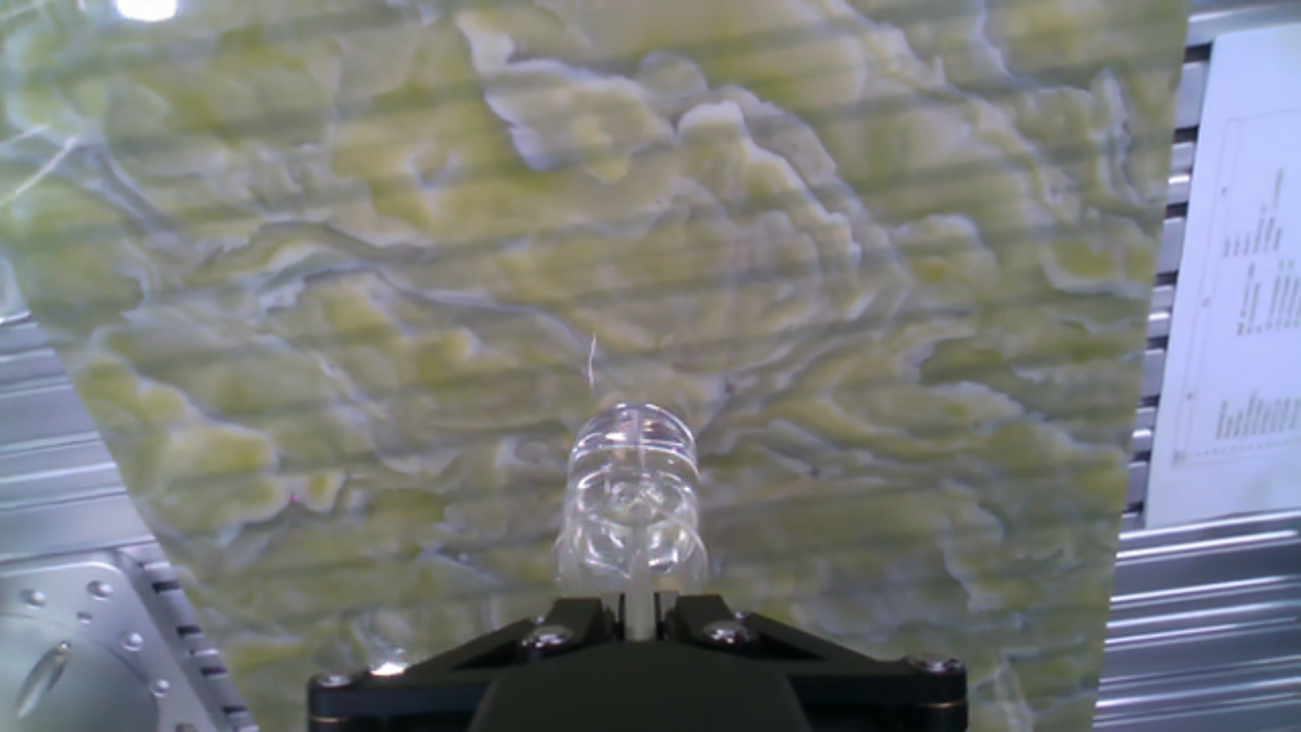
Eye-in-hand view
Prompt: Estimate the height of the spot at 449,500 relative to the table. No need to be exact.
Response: Around 0 cm.

